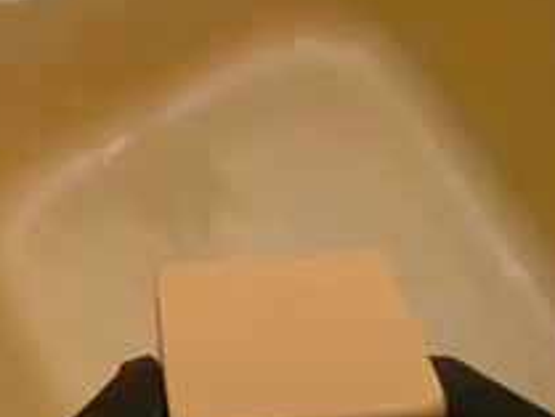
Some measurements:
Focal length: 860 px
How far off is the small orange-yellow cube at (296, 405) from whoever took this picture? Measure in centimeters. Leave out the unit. 9.1
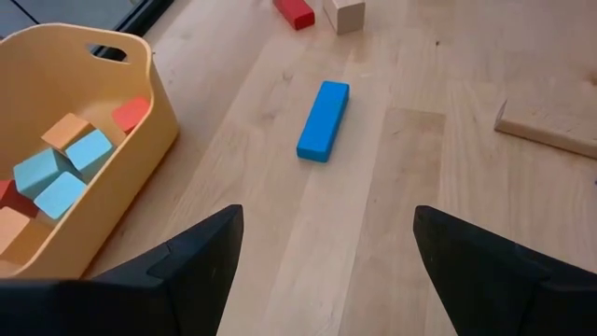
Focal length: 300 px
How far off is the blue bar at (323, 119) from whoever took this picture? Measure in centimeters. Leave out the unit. 24.6
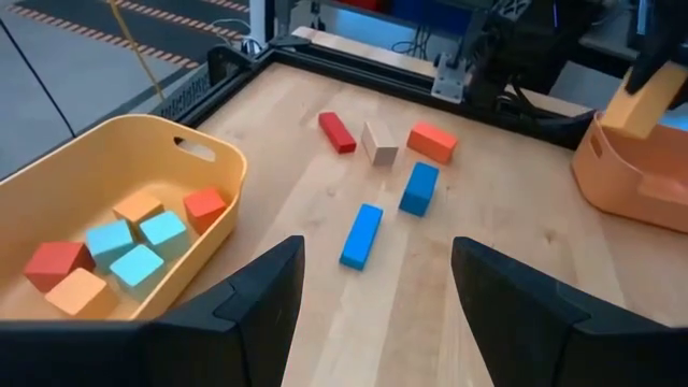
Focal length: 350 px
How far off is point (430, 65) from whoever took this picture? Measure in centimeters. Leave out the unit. 70.4
